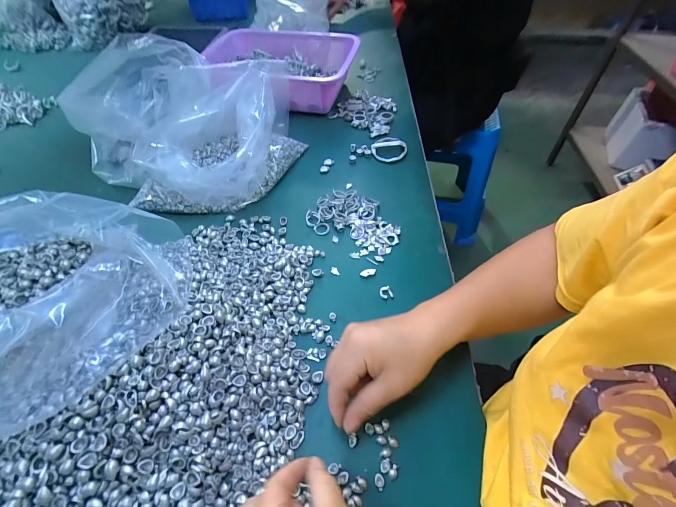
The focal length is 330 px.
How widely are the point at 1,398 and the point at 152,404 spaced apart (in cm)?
12.9

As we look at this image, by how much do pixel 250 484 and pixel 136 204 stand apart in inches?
16.30

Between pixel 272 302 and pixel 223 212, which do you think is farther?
pixel 223 212

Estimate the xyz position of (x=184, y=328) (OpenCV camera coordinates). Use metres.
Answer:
(-0.152, 0.074, 0.330)

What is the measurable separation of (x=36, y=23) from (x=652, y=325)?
147.7 cm

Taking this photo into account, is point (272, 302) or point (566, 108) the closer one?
point (272, 302)

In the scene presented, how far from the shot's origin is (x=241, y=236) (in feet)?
1.499

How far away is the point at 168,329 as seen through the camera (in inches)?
12.94

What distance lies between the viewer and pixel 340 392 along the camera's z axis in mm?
274

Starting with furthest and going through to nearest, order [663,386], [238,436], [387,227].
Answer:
[387,227]
[238,436]
[663,386]

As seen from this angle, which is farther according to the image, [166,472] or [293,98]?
[293,98]

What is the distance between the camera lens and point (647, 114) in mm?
1118

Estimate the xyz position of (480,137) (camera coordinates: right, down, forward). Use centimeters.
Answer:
(43.5, -35.5, 101.6)

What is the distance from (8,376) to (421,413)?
374mm

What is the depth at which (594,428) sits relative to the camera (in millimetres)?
189

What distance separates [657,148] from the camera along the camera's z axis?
110.3cm

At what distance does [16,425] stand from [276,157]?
0.422m

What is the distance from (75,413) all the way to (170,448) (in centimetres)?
8.2

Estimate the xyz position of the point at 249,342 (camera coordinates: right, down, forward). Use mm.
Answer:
(-94, 94, 351)

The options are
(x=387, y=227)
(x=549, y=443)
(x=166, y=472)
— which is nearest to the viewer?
(x=549, y=443)

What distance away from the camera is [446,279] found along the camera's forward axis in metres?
0.409

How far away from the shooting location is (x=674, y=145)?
42.74 inches

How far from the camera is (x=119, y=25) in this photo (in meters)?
0.888
